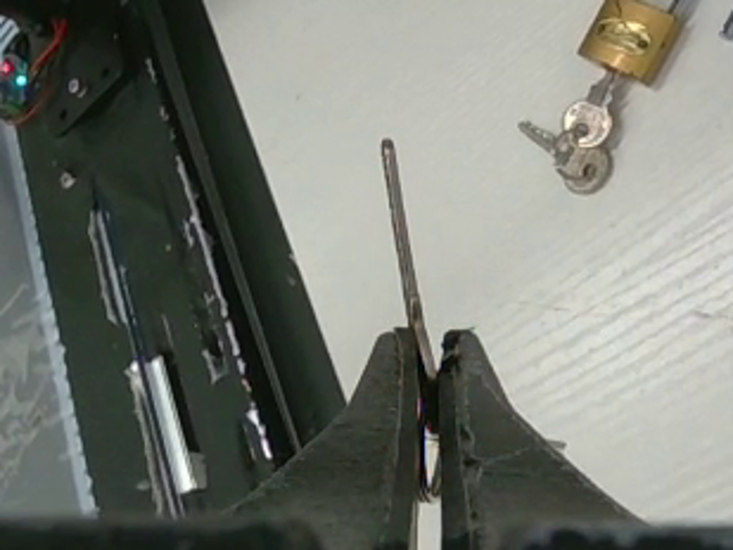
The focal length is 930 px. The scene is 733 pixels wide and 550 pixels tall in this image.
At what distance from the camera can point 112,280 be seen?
0.493 metres

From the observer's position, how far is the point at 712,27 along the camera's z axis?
31.5cm

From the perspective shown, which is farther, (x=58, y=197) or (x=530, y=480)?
(x=58, y=197)

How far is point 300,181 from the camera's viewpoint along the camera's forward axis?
431mm

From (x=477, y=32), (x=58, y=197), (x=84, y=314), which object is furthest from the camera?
(x=58, y=197)

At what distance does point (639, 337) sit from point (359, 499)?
25.0 centimetres

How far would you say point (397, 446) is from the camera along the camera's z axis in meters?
0.097

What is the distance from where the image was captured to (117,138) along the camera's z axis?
51.6cm

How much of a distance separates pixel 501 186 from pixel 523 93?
0.124ft

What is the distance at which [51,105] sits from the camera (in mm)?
553

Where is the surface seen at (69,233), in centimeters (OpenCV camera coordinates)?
(-16.3, -2.3, 52.6)

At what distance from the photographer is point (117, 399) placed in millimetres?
477

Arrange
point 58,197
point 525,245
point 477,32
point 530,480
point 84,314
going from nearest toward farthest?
point 530,480, point 525,245, point 477,32, point 84,314, point 58,197

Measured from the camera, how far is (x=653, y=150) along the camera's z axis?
32.2 cm

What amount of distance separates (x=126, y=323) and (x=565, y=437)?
249 millimetres

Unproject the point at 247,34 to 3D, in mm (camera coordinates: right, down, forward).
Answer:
(-59, -122, 471)

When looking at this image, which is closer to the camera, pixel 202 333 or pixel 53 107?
pixel 202 333

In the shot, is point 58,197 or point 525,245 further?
point 58,197

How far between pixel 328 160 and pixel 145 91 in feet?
0.468

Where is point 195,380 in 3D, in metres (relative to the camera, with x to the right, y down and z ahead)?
(-0.080, 0.049, 0.447)

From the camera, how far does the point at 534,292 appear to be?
0.343 meters

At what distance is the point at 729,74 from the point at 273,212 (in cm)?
21.8

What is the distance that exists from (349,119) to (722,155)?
0.172 meters
